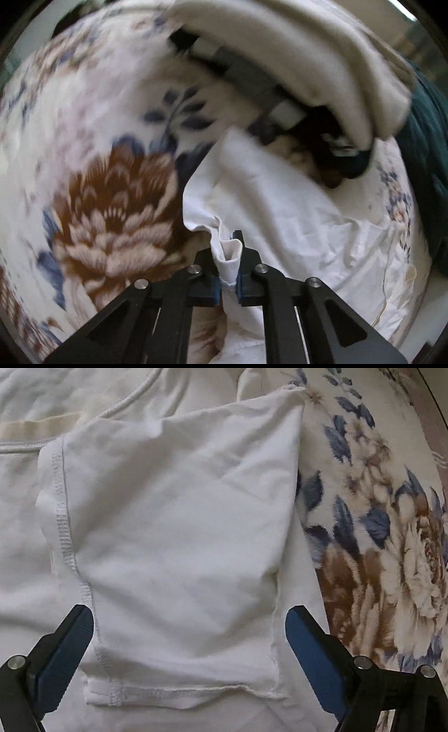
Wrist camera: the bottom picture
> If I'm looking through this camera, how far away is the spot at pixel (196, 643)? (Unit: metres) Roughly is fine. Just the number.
0.14
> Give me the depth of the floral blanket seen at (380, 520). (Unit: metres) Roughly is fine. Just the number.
0.22
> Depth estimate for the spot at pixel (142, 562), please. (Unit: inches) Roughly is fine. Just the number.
5
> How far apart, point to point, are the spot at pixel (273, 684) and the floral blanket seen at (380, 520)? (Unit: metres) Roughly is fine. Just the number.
0.18
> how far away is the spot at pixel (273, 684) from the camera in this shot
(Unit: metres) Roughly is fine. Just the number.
0.15
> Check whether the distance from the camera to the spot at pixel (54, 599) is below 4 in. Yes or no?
No.
